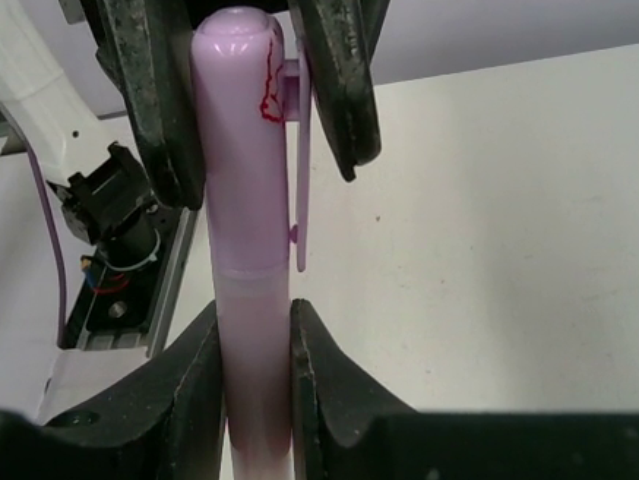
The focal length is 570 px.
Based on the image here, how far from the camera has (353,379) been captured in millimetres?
90

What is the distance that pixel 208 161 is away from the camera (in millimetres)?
94

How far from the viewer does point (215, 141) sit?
0.300 feet

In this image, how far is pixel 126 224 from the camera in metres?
0.571

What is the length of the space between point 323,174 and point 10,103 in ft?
1.110

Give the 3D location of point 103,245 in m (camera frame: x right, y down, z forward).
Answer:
(-0.222, 0.005, 0.574)

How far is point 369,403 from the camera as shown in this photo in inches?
3.17

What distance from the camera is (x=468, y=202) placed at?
0.597 metres

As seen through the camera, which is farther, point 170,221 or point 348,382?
point 170,221

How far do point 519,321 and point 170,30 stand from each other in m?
0.463

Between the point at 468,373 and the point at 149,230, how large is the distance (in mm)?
349

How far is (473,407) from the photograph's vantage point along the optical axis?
448 mm

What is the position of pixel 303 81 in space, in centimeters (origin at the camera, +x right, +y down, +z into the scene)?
(-0.3, -2.5, 9.0)

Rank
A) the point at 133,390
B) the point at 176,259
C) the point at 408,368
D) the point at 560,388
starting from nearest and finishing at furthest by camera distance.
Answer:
the point at 133,390
the point at 560,388
the point at 408,368
the point at 176,259

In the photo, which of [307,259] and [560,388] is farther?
[307,259]

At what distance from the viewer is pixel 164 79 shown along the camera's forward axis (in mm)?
78

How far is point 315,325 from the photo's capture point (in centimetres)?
11.9

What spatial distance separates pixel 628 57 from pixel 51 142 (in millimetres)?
658

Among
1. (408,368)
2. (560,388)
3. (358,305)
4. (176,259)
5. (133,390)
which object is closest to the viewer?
(133,390)

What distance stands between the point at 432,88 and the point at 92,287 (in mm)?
482

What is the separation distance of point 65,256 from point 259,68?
0.658 metres

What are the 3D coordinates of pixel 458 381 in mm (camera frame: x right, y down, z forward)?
(111, 113, 465)

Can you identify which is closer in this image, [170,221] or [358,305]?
[358,305]
